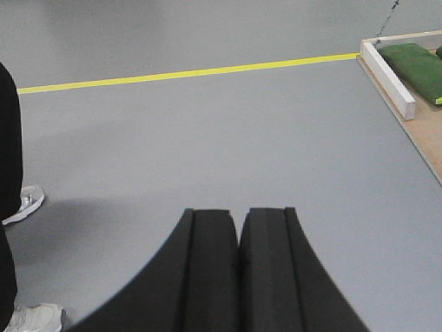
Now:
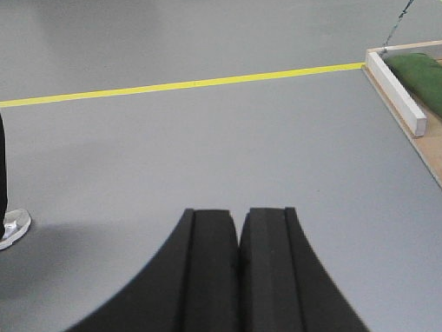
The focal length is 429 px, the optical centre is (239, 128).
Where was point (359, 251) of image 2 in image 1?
[350, 222]
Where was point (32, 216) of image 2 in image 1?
[45, 192]
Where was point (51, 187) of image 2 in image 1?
[62, 166]
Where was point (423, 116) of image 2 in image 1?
[413, 100]
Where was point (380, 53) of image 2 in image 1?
[374, 43]
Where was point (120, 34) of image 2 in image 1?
[125, 27]
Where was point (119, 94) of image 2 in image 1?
[124, 82]
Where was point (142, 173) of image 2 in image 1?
[148, 154]
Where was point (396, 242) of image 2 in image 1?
[384, 213]
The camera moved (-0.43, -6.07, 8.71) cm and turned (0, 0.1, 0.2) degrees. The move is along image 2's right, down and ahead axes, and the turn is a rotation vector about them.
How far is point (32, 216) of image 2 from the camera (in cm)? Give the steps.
In image 1: (45, 192)
Lens distortion: small
Corrected for the turn = (45, 192) rotated by (0, -0.1, -0.2) degrees = (44, 193)
Parallax in y = 193 - 216 = -23 px
Pixels from centre = 193 - 128 = 65 px
Depth = (focal length * move down - pixels from centre * move ahead) / parallax = (429 * (-6.07) - 65 * 8.71) / (-23) = (-2604.03 - 566.15) / (-23) = -3170.18 / (-23) = 137.8 cm
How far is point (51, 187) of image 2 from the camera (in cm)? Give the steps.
In image 1: (62, 166)
Lens distortion: small
Corrected for the turn = (62, 166) rotated by (0, -0.1, -0.2) degrees = (61, 167)
Parallax in y = 167 - 187 = -20 px
Pixels from centre = 167 - 128 = 39 px
Depth = (focal length * move down - pixels from centre * move ahead) / parallax = (429 * (-6.07) - 39 * 8.71) / (-20) = (-2604.03 - 339.69) / (-20) = -2943.72 / (-20) = 147.2 cm
